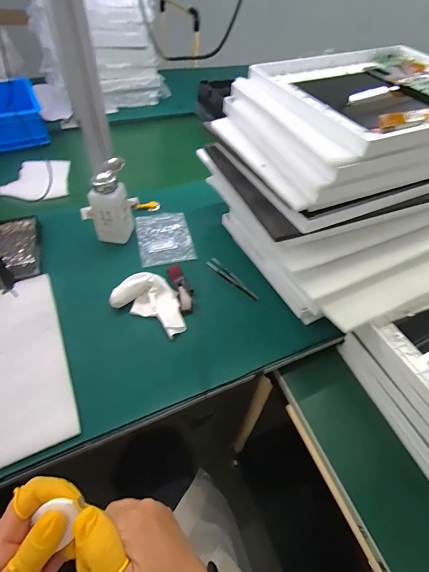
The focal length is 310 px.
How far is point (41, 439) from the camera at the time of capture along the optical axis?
0.358 m

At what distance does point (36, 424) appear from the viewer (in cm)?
36.7

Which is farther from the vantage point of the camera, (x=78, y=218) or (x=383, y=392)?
(x=78, y=218)

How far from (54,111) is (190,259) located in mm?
699

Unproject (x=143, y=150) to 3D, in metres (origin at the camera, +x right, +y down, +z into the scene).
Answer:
(-0.246, -0.469, 1.058)

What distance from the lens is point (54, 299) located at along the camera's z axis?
487 mm

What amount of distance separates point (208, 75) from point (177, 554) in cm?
115.4

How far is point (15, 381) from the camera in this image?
1.315 ft

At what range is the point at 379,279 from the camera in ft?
1.441

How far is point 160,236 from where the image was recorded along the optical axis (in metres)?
0.588

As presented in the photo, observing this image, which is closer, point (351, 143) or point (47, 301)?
point (351, 143)

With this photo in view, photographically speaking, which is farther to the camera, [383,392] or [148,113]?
[148,113]

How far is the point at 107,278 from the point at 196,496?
1.260ft

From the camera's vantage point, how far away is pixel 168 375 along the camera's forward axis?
436 millimetres

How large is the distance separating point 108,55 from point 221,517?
1032 millimetres

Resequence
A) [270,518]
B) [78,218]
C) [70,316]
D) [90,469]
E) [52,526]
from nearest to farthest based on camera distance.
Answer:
1. [52,526]
2. [70,316]
3. [90,469]
4. [78,218]
5. [270,518]

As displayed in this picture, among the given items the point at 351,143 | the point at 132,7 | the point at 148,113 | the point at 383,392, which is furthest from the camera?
the point at 148,113

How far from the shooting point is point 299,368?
1.544 feet

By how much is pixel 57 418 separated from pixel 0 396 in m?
0.083

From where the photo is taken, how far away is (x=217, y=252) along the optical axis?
56.5 centimetres

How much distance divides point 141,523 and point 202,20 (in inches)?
86.40

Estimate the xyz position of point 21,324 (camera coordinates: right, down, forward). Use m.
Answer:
(-0.278, 0.055, 0.450)

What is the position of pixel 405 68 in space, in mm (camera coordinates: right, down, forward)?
(316, -361, 498)
